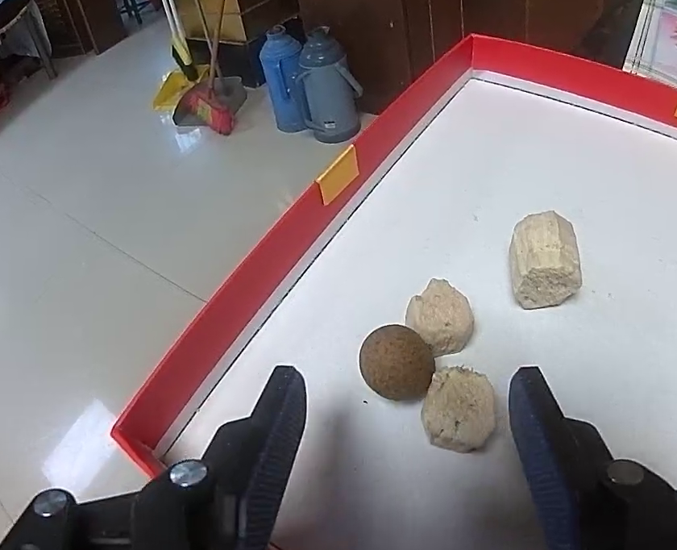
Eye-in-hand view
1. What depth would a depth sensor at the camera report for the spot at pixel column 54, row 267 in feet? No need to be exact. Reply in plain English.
The spot at pixel column 54, row 267 appears at a camera distance of 5ft.
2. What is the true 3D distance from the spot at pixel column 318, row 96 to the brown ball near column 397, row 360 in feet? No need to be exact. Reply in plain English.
As the crow flies, the spot at pixel column 318, row 96 to the brown ball near column 397, row 360 is 5ft.
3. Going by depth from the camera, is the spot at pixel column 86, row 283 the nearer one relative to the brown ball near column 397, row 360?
Nope.
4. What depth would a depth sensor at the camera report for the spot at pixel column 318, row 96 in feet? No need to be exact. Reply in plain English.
From the viewpoint of this photo, the spot at pixel column 318, row 96 is 5ft away.
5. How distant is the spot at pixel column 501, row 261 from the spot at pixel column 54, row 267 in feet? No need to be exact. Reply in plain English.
The estimated distance from the spot at pixel column 501, row 261 to the spot at pixel column 54, row 267 is 6ft.
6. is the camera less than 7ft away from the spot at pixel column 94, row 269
Yep.
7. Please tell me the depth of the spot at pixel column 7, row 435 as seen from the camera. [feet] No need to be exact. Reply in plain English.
The camera is separated from the spot at pixel column 7, row 435 by 4ft.
